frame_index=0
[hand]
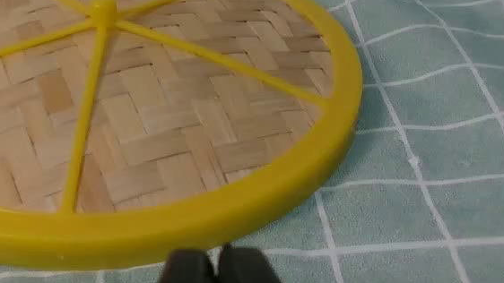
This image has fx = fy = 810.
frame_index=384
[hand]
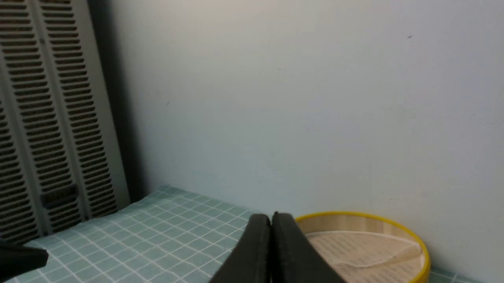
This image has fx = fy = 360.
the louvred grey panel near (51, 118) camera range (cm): 93
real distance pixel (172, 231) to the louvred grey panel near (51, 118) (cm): 44
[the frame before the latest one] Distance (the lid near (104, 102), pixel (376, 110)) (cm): 13
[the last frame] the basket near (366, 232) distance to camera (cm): 67
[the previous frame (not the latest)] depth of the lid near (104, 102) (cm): 36
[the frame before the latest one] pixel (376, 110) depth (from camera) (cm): 40
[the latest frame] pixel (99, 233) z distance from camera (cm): 83
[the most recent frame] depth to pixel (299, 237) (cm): 10
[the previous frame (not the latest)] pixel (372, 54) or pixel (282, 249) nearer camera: pixel (282, 249)
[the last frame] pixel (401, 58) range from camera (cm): 56
